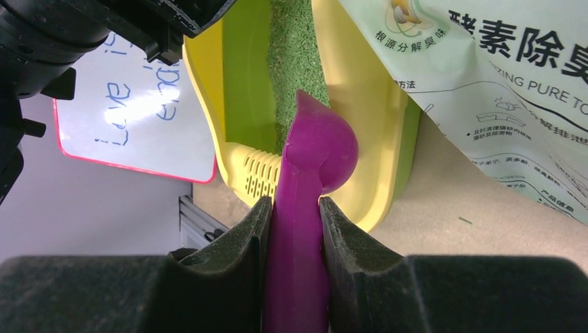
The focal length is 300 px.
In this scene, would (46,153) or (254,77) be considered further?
(46,153)

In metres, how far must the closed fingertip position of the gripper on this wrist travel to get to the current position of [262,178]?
0.213

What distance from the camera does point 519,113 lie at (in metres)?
0.144

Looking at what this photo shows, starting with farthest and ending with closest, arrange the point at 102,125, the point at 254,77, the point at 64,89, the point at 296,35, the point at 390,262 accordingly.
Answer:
the point at 102,125
the point at 254,77
the point at 296,35
the point at 64,89
the point at 390,262

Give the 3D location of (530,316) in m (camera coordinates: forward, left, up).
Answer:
(0.030, -0.023, -0.015)

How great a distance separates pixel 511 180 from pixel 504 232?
0.102 meters

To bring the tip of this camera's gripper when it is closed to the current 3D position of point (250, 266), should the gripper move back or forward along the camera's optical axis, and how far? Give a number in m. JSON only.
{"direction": "back", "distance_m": 0.075}

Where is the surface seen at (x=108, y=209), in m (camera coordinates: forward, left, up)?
(0.674, 0.432, -0.084)

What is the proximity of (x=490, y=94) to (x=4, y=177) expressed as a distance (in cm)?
29.6

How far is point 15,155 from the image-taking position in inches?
7.68

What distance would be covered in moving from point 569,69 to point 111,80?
0.606 m

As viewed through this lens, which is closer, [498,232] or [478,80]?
[478,80]

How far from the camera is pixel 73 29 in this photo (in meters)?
0.154

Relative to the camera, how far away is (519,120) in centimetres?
14.7

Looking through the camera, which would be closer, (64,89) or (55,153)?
(64,89)

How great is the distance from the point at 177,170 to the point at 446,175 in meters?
0.479

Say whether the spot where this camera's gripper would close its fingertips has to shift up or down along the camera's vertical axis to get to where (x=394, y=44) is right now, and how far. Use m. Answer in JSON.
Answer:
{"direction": "up", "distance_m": 0.081}

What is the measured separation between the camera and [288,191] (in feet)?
0.447

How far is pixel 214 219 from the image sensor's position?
2.173ft

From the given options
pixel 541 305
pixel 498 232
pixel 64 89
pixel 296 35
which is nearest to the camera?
pixel 541 305

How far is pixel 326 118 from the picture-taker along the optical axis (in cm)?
18.7

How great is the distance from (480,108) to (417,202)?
17.9 cm

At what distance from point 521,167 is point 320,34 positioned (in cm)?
14.8

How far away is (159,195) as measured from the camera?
75.1 centimetres

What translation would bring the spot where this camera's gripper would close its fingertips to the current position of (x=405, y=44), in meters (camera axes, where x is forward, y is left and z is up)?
(0.002, -0.056, 0.079)

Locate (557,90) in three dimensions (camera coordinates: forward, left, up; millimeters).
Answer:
(92, -80, 25)

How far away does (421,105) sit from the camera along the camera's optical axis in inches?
6.19
